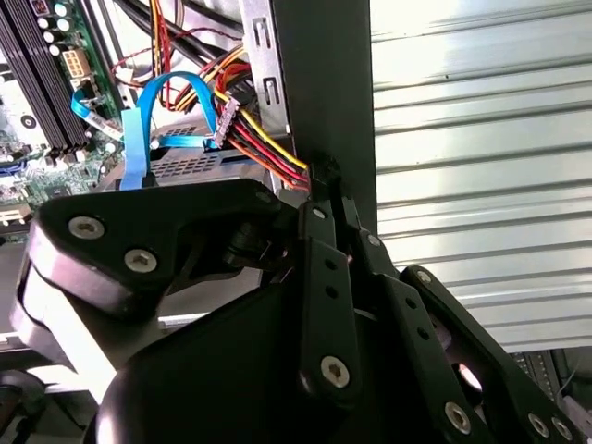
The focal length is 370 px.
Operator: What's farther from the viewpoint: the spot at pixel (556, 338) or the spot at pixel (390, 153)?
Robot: the spot at pixel (556, 338)
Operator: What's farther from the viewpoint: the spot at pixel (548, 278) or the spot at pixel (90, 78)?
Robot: the spot at pixel (548, 278)
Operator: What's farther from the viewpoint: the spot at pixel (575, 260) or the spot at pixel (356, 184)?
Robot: the spot at pixel (575, 260)
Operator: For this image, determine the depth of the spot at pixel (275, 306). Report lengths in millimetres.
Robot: 84 millimetres
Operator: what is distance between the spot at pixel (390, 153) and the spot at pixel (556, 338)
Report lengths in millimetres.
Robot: 364 millimetres
